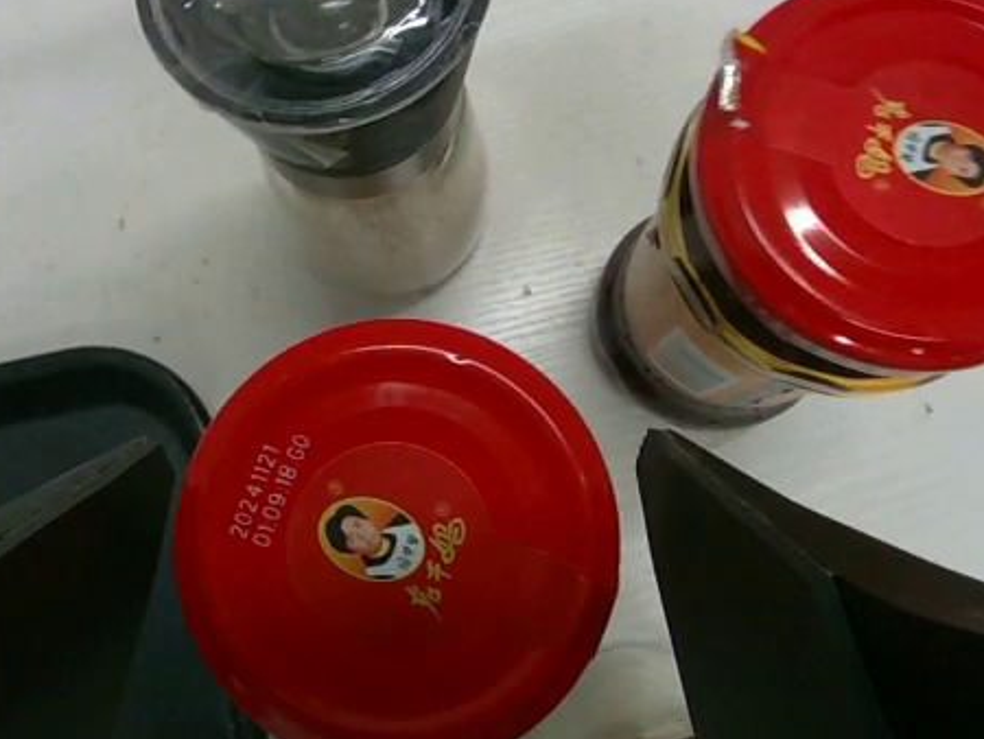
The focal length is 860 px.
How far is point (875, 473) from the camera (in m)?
0.25
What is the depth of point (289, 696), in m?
0.12
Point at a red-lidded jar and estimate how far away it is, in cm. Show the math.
Pixel: (399, 549)
Endpoints: (178, 546), (617, 546)
Size in pixels = 617 − 178 = 439 px
Real size ≈ 6.4 cm
Distance from the camera = focal length × real size ÷ size in pixels = 860 × 6.4 ÷ 439 = 12.5 cm
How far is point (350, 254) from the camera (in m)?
0.23
